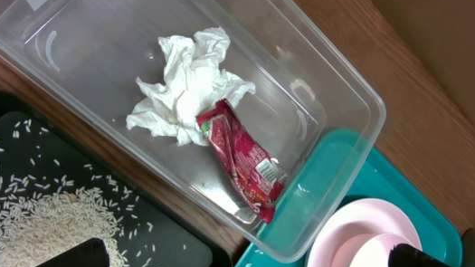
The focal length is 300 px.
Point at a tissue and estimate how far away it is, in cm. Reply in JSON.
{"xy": [185, 90], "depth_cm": 27.2}
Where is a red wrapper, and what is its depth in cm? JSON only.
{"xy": [242, 157], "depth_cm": 30.6}
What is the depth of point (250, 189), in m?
0.32
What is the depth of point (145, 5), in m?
0.31
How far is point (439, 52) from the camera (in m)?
0.43
